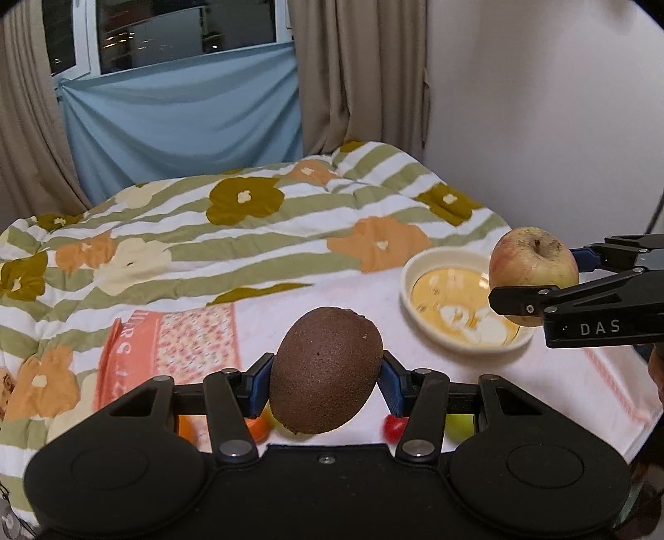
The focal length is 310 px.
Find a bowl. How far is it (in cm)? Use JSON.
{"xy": [448, 304], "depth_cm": 40.2}
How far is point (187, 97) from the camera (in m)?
1.13
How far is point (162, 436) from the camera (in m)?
0.06
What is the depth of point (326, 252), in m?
0.79
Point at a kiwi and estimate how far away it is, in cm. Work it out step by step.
Pixel: (326, 366)
Edges: (276, 354), (372, 390)
Size in the image = √((372 − 276)² + (390 − 354)²) = 103 px
Physical size ≈ 4.5 cm
Distance from the camera = focal length × physical size / size in the image = 310 × 4.5 / 103 = 13.5 cm
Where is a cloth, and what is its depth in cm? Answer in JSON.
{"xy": [360, 53], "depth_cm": 101.8}
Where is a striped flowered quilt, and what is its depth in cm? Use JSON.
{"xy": [233, 235], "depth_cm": 85.2}
